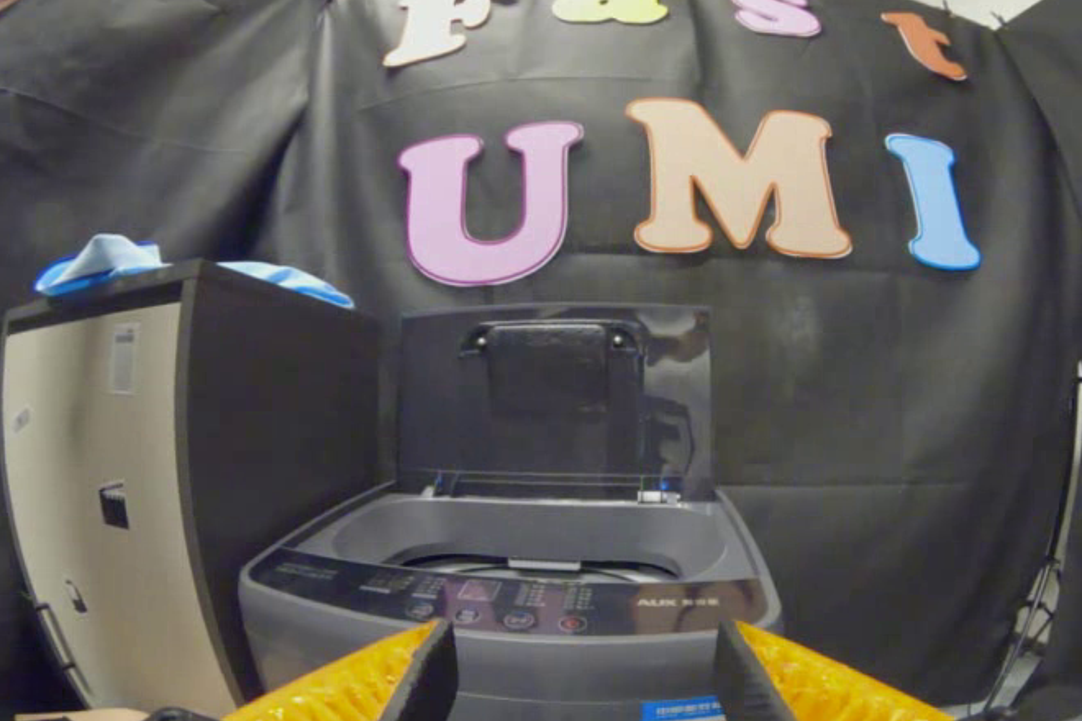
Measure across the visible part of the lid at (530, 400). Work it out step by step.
Actual span ≈ 33.7 cm
Edges: (398, 398), (708, 403)
Span in pixels = √((708 - 398)² + (403 - 398)²) = 310 px
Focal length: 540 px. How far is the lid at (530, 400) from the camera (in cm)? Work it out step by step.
Distance = focal length × actual span / span in pixels = 540 × 33.7 / 310 = 58.7 cm
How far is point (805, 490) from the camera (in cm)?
72.0
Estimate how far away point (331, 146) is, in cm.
77.2
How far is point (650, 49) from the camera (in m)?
0.698
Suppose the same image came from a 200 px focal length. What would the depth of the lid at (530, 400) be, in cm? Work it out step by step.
Distance = focal length × actual span / span in pixels = 200 × 33.7 / 310 = 21.7 cm
